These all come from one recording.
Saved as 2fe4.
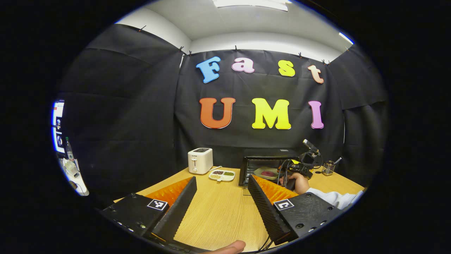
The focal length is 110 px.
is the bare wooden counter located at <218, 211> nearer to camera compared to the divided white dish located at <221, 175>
Yep
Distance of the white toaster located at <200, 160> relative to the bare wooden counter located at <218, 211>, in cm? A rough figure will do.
Approx. 37 cm
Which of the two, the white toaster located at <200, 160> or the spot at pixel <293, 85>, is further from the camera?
The spot at pixel <293, 85>
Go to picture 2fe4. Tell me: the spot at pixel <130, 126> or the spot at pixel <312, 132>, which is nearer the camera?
The spot at pixel <130, 126>
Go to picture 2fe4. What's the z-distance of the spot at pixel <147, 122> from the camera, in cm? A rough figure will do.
Approx. 69 cm
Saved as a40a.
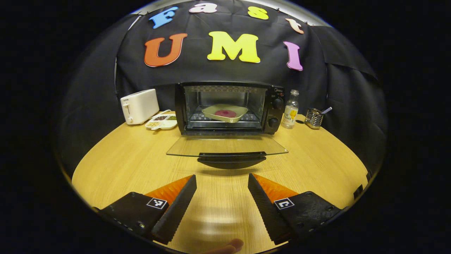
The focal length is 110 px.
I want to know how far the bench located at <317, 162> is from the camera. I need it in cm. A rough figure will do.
Approx. 23 cm
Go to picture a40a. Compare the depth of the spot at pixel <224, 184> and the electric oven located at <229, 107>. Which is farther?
The electric oven located at <229, 107>
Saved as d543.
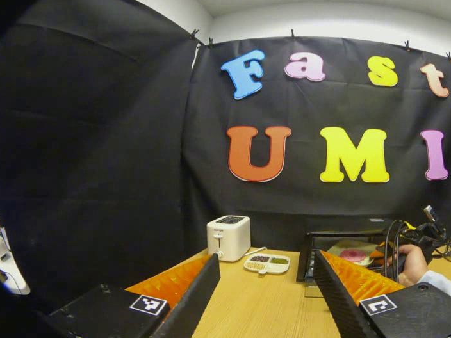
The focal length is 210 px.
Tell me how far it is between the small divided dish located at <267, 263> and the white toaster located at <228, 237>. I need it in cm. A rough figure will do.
Approx. 16 cm
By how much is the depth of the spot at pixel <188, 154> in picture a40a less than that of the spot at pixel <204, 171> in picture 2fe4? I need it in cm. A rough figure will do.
35 cm
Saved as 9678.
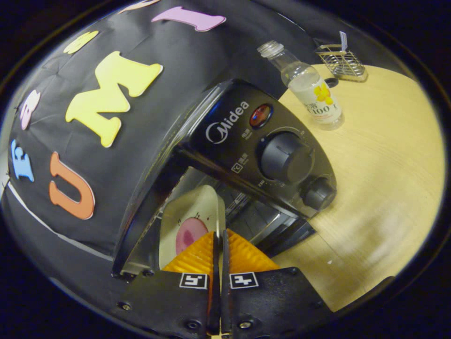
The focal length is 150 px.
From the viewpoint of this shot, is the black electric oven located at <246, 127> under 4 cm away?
Nope
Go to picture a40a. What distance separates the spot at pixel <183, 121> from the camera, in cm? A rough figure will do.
Approx. 32 cm
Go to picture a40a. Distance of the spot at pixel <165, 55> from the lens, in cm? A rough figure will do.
Approx. 48 cm
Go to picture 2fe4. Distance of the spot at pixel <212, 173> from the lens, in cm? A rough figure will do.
Approx. 61 cm
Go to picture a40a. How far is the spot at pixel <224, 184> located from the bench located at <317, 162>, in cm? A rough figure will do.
Approx. 28 cm
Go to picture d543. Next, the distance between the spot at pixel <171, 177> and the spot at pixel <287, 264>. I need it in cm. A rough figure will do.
Approx. 66 cm
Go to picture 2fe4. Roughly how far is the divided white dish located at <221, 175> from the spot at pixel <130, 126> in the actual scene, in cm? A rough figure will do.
Approx. 71 cm
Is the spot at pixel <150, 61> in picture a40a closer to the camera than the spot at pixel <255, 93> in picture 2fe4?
Yep
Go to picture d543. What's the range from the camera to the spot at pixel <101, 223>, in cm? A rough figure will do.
Approx. 70 cm
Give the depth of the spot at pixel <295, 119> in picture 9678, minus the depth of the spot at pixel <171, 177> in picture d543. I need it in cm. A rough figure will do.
-85 cm
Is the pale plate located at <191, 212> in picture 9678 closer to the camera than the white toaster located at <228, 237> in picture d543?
Yep
